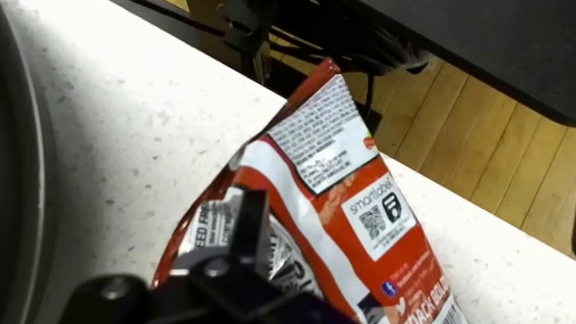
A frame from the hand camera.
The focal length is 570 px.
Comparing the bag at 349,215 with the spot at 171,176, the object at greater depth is the spot at 171,176.
